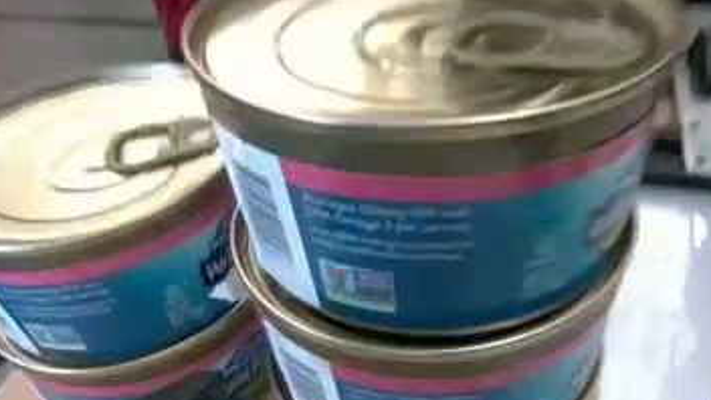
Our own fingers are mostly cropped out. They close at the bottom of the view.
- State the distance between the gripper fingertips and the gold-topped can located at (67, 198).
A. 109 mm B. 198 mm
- A
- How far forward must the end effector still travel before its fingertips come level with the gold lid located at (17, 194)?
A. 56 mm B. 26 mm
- A
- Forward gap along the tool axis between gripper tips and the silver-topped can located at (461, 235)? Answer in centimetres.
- 0.8 cm
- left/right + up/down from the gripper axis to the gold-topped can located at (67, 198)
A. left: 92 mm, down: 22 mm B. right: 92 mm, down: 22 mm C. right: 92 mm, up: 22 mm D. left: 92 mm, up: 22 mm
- D
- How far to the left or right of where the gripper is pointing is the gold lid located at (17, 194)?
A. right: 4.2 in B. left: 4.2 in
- B
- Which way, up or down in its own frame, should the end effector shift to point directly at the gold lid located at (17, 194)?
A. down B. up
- B
